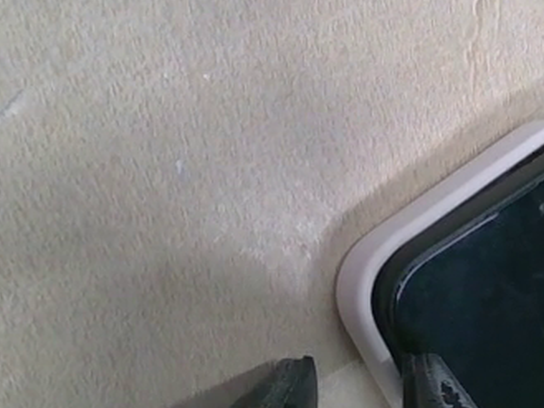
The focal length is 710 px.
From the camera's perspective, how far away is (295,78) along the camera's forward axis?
0.460 feet

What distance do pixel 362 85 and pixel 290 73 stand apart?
0.016m

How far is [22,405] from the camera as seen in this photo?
0.129 m

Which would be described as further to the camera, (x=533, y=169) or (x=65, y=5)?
(x=533, y=169)

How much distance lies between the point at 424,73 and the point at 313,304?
0.055 m

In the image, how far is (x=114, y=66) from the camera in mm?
126

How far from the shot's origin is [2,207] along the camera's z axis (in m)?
0.123

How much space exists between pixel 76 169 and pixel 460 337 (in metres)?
0.084

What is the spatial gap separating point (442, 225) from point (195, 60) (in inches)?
2.32

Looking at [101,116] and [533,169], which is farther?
[533,169]

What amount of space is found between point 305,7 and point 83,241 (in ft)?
0.194

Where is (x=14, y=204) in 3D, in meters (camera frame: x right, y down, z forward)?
(-0.041, 0.000, 0.123)

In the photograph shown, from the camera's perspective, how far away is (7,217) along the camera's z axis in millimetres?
123

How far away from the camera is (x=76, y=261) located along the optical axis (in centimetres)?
12.9

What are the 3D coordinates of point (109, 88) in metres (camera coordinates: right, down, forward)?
(-0.026, -0.019, 0.127)

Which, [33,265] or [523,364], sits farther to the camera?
[523,364]

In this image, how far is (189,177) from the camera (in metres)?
0.134

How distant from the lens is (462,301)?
14.7 cm

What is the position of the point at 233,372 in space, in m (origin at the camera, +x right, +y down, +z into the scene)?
(-0.007, 0.034, 0.145)

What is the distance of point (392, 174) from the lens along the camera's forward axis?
0.153m

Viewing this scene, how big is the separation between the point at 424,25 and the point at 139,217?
0.071 meters
